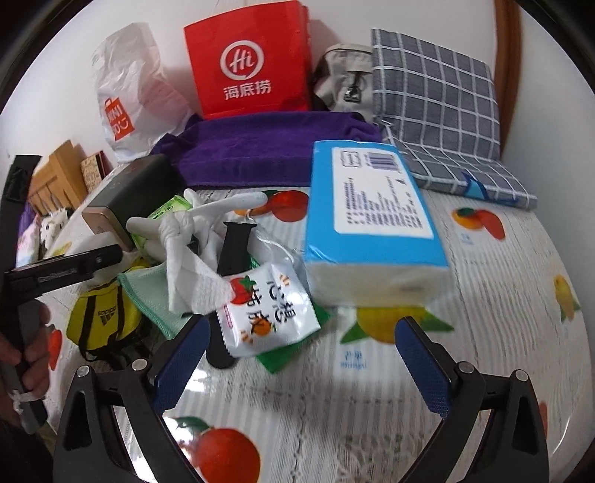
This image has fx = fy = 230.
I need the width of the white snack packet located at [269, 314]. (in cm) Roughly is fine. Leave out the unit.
6
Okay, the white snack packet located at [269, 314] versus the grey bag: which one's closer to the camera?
white snack packet
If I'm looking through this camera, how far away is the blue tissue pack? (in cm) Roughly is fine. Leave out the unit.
12
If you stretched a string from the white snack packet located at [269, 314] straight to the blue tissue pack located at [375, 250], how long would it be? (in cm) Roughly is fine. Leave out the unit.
8
